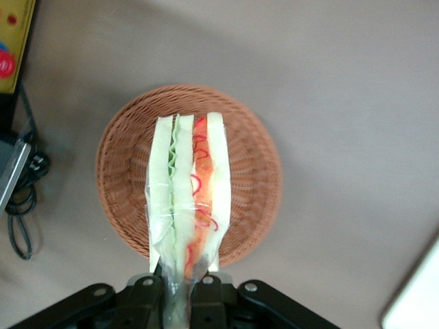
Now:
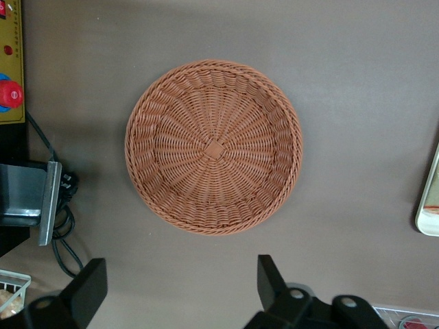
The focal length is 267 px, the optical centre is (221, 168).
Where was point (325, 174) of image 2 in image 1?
[299, 238]
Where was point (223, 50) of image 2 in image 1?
[229, 80]
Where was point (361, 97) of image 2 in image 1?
[361, 171]
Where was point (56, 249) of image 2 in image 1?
[11, 224]
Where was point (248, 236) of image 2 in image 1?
hidden
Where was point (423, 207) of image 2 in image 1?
[396, 307]
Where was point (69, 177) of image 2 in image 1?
[40, 160]
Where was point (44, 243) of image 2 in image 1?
out of view
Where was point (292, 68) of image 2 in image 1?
[295, 119]
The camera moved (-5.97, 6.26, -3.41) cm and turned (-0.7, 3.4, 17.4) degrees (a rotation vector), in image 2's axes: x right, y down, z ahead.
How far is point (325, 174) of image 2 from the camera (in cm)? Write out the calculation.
In image 1: (299, 238)
Lens distortion: small
Corrected for the turn = (299, 238) rotated by (0.7, -3.4, -17.4) degrees = (299, 210)
Shift in y = 210 - 174 = 36 px
Pixels from centre = 210 - 168 = 42 px
Depth = (focal length * move down - pixels from centre * move ahead) / shift = (267 * 6.26 - 42 * (-3.41)) / 36 = (1671.42 - (-143.22)) / 36 = 1814.64 / 36 = 50.4 cm
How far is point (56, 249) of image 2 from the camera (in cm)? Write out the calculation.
In image 1: (11, 224)
Lens distortion: small
Corrected for the turn = (11, 224) rotated by (0.7, -3.4, -17.4) degrees = (13, 288)
Shift in x = 13 - 56 = -43 px
Pixels from centre = 13 - 221 = -208 px
Depth = (focal length * move right - pixels from centre * move ahead) / shift = (267 * (-5.97) - (-208) * (-3.41)) / (-43) = (-1593.99 - 709.28) / (-43) = -2303.27 / (-43) = 53.6 cm
